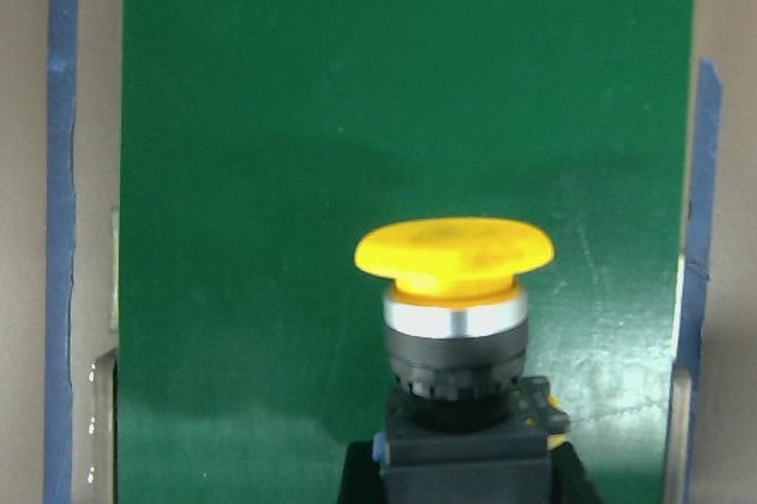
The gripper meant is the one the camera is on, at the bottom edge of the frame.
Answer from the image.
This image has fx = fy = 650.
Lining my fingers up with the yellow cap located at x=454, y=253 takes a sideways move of 3 mm to the left.
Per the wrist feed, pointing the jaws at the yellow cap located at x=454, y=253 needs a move up.
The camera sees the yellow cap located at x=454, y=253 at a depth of 124 mm.
